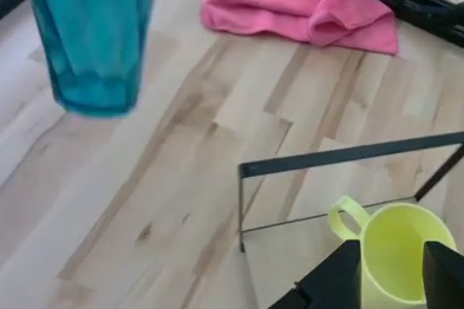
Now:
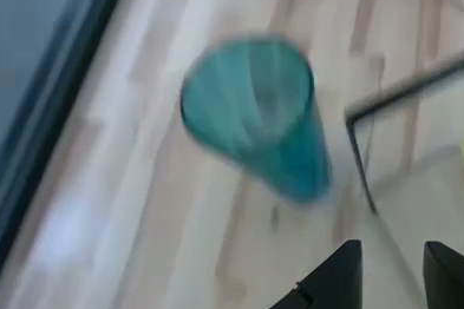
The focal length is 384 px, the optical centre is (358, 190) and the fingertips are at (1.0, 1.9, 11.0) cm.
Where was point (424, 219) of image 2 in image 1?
[283, 267]
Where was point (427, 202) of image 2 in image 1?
[290, 254]
